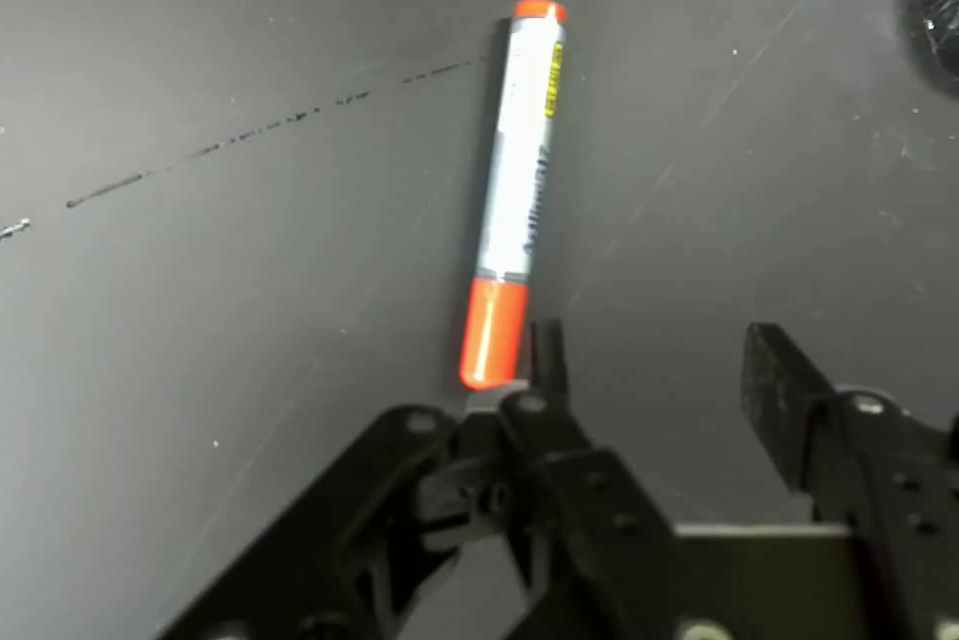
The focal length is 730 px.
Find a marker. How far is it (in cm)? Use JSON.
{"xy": [513, 191], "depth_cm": 23.7}
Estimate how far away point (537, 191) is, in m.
0.242
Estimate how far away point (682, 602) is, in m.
0.074
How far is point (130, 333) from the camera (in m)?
0.224
